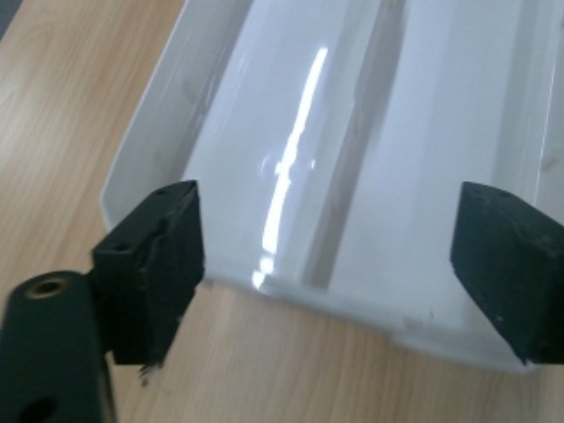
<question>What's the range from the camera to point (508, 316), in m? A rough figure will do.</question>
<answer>0.08m</answer>
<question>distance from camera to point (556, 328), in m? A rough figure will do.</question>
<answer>0.07m</answer>
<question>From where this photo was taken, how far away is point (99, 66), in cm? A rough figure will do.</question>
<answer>36cm</answer>
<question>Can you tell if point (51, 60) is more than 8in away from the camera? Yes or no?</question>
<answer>yes</answer>
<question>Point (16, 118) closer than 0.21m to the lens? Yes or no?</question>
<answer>no</answer>
